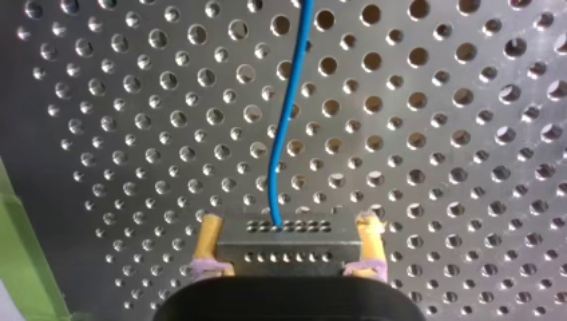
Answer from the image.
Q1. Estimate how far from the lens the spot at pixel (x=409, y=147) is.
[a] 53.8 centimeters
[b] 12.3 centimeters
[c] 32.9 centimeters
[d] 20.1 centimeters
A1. d

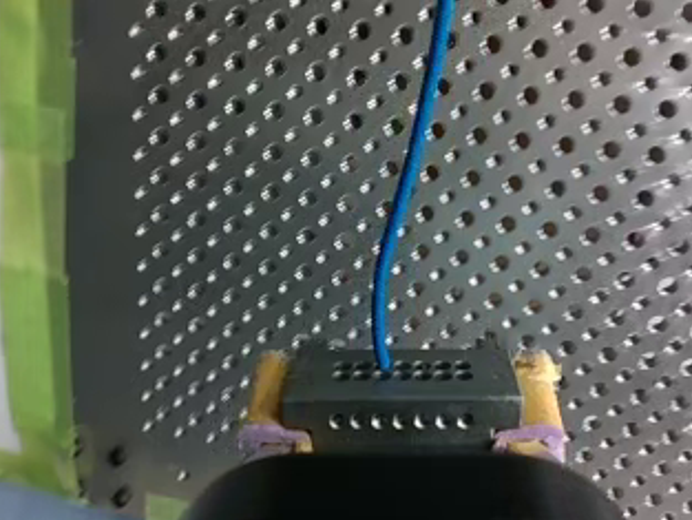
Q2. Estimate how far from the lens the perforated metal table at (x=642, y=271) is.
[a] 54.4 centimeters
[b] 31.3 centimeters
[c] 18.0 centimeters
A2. b

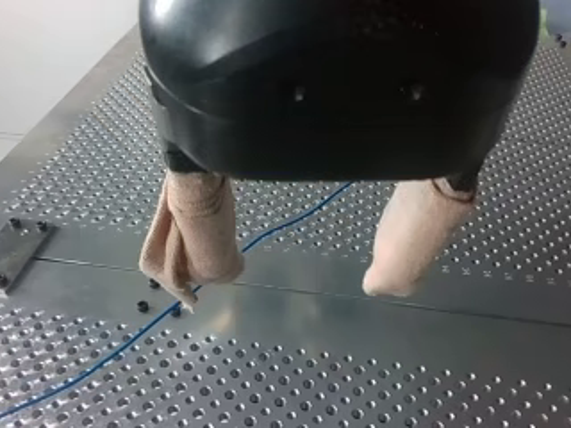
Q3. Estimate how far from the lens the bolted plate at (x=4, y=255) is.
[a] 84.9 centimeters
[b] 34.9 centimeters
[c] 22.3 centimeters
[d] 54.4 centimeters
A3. d

